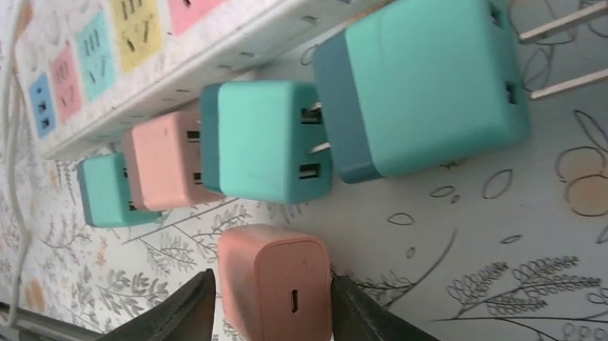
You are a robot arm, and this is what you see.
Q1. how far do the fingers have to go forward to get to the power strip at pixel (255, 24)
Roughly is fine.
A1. 5 cm.

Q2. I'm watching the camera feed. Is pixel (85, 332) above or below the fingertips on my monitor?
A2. Below.

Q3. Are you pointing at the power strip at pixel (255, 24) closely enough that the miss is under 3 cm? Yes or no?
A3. No.

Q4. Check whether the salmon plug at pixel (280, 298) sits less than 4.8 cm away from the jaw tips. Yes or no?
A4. Yes.

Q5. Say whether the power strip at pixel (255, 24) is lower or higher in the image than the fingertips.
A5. Higher.

